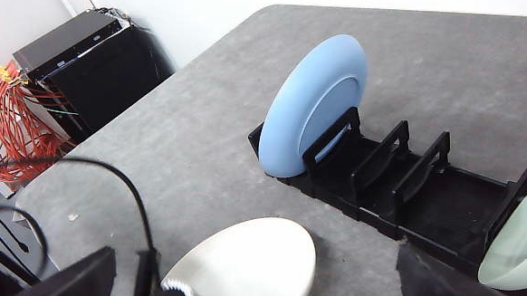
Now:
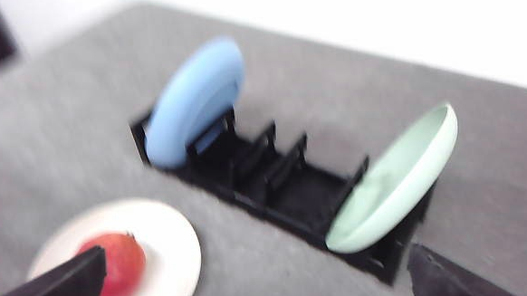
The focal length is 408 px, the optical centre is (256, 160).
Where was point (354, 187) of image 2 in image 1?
[520, 200]
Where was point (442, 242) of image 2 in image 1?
out of view
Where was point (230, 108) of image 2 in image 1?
[352, 108]
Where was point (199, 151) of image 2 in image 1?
[318, 157]
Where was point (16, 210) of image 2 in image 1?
[155, 222]
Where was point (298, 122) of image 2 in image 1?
[441, 116]
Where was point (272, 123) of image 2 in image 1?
[403, 123]
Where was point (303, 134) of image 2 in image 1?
[445, 134]
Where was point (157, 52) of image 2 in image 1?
[282, 55]
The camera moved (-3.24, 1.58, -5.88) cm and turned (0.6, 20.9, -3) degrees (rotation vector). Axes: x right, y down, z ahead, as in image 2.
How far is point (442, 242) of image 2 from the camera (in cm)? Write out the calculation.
Match in image 1: out of view, so can't triangulate
Estimated depth ~ 51.1 cm
